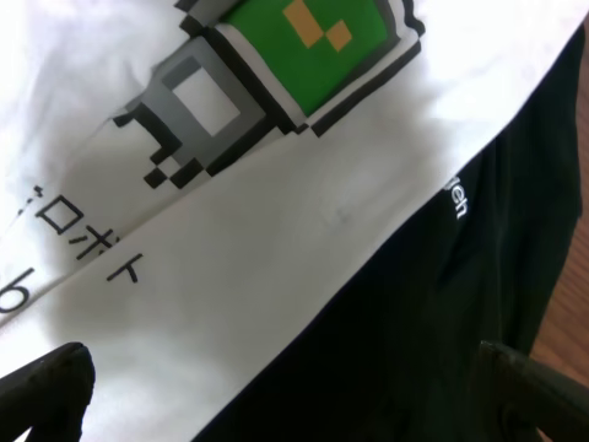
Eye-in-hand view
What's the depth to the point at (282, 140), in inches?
6.2 inches
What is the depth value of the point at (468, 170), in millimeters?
184 millimeters
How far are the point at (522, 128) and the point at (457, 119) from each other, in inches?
1.6 inches
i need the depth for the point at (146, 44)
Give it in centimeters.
13.9 centimeters
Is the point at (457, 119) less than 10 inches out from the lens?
yes
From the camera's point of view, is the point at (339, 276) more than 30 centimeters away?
no
